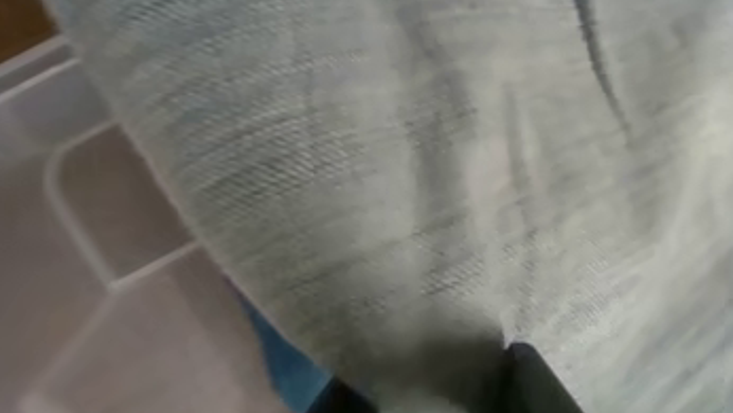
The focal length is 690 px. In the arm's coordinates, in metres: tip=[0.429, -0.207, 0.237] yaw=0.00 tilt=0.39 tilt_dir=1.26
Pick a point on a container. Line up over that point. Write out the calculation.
Container: pixel (9, 303)
Where the gripper would land: (389, 162)
Offset right in the image ≈ -0.179 m
Offset up in the image ≈ -0.067 m
Image right, in the arm's axes = (cos(yaw), sin(yaw)) = (cos(0.00), sin(0.00)) = (1.000, 0.000)
Image up, in the arm's axes = (-sin(yaw), cos(yaw)) = (0.000, 1.000)
Move = offset right · image right + offset up · image up = -0.179 · (1.000, 0.000) + (-0.067) · (0.000, 1.000) = (-0.179, -0.067) m
Target = tip + move = (0.429, -0.207) + (-0.179, -0.067) = (0.250, -0.274) m
Length of the move = √((-0.179)² + (-0.067)²) = 0.191 m
Already lined up (within 0.02 m)? 0.191 ≥ 0.02, so no
